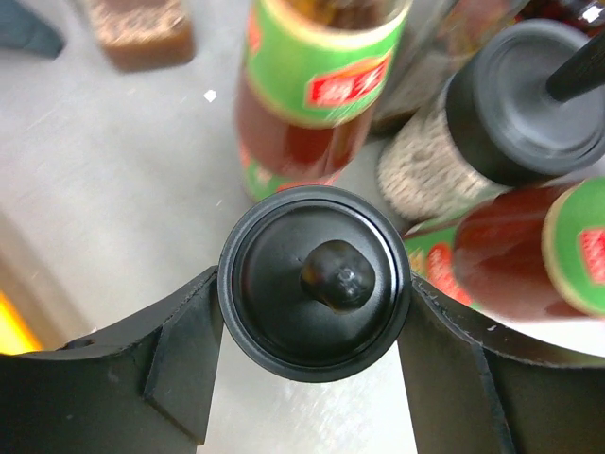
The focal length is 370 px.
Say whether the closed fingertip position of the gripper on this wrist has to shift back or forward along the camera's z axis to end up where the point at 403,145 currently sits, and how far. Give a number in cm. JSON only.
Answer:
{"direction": "forward", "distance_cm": 5.1}

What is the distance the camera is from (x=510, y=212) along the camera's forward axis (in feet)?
0.41

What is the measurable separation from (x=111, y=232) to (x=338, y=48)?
0.606 feet

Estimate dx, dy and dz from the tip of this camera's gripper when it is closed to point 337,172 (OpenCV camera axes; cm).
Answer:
(1.1, -4.1, 0.1)

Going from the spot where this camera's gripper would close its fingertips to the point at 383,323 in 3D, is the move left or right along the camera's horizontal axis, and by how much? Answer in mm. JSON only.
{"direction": "right", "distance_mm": 23}

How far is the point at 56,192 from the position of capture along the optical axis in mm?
211

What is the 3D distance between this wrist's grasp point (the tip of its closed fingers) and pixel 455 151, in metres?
0.08

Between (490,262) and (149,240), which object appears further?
(149,240)

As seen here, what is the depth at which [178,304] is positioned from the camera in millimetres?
102

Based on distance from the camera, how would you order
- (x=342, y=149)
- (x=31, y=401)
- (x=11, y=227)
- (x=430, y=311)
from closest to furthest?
(x=31, y=401), (x=430, y=311), (x=342, y=149), (x=11, y=227)

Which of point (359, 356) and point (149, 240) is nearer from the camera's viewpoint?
point (359, 356)

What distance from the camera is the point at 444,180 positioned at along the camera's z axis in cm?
17.1

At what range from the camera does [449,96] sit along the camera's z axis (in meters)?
0.15

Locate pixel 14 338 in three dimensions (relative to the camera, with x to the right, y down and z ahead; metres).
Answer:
(-0.135, 0.051, 0.169)

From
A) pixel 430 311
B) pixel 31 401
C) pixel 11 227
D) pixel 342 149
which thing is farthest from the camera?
pixel 11 227

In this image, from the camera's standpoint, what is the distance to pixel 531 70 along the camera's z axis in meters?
0.14

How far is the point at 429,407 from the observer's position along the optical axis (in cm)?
9.9

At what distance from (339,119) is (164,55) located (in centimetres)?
16.5

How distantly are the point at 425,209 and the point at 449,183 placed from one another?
0.133ft

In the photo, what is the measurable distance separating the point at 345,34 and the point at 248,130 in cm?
6.0

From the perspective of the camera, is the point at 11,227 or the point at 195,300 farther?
the point at 11,227

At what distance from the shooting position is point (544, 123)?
133 millimetres

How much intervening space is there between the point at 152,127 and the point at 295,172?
132 mm

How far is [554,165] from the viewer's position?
0.437 ft

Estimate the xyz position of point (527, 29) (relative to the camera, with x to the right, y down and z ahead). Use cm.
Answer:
(8.4, -7.5, 13.9)

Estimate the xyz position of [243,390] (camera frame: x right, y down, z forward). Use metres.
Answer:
(-0.036, 0.092, 0.209)

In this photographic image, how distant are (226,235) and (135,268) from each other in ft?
0.18
